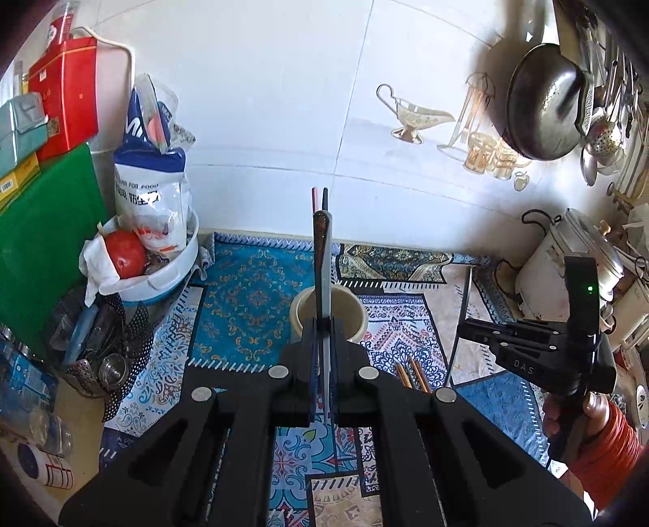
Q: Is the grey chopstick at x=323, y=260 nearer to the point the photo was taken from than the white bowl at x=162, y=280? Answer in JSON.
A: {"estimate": true}
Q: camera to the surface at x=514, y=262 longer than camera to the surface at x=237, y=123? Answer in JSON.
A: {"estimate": true}
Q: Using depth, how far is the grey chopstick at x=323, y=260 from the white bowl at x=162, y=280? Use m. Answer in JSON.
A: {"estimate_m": 0.264}
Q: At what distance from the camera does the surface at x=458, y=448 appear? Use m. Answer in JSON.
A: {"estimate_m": 0.041}
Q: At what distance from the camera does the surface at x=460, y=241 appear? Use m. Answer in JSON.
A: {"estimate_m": 0.487}
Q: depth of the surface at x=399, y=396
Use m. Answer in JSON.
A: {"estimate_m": 0.063}
